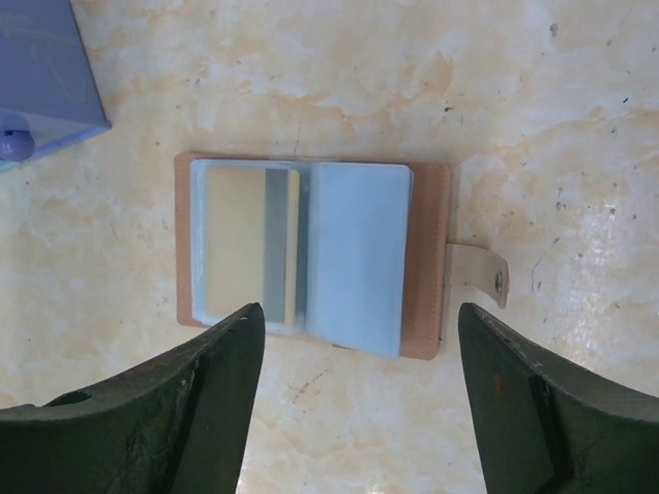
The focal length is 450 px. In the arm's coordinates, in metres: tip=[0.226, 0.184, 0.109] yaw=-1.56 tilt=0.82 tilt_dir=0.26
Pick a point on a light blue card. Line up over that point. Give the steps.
Light blue card: at (358, 257)
Where the gripper would land: (403, 279)
Error right in the picture ≈ -0.024 m
Error up in the picture ≈ 0.010 m
Picture right, in the arm's axes = (cos(yaw), sin(yaw)) = (cos(-1.56), sin(-1.56)) = (0.011, -1.000)
Picture up, in the arm's axes = (-sin(yaw), cos(yaw)) = (1.000, 0.011)
Move = error right × picture right + error up × picture up = -0.024 × (0.011, -1.000) + 0.010 × (1.000, 0.011) = (0.010, 0.024) m
Goal = tip + move = (0.226, 0.184) + (0.010, 0.024) = (0.236, 0.208) m
Distance to move = √(0.010² + 0.024²) = 0.026 m
Lined up to begin with (within 0.02 m)? 0.026 ≥ 0.02, so no
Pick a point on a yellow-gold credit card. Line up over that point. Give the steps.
Yellow-gold credit card: at (245, 242)
Where the gripper would land: (403, 279)
Error right in the picture ≈ -0.091 m
Error up in the picture ≈ 0.017 m
Picture right, in the arm's axes = (cos(yaw), sin(yaw)) = (cos(-1.56), sin(-1.56)) = (0.011, -1.000)
Picture up, in the arm's axes = (-sin(yaw), cos(yaw)) = (1.000, 0.011)
Move = error right × picture right + error up × picture up = -0.091 × (0.011, -1.000) + 0.017 × (1.000, 0.011) = (0.016, 0.091) m
Goal = tip + move = (0.226, 0.184) + (0.016, 0.091) = (0.242, 0.275) m
Distance to move = √(0.016² + 0.091²) = 0.092 m
Lined up to begin with (within 0.02 m)? 0.092 ≥ 0.02, so no
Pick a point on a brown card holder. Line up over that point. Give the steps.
Brown card holder: at (432, 257)
Where the gripper would land: (403, 279)
Error right in the picture ≈ 0.013 m
Error up in the picture ≈ 0.011 m
Picture right, in the arm's axes = (cos(yaw), sin(yaw)) = (cos(-1.56), sin(-1.56)) = (0.011, -1.000)
Picture up, in the arm's axes = (-sin(yaw), cos(yaw)) = (1.000, 0.011)
Move = error right × picture right + error up × picture up = 0.013 × (0.011, -1.000) + 0.011 × (1.000, 0.011) = (0.011, -0.013) m
Goal = tip + move = (0.226, 0.184) + (0.011, -0.013) = (0.237, 0.171) m
Distance to move = √(0.011² + (-0.013)²) = 0.017 m
Lined up to begin with (within 0.02 m)? 0.017 < 0.02, so yes
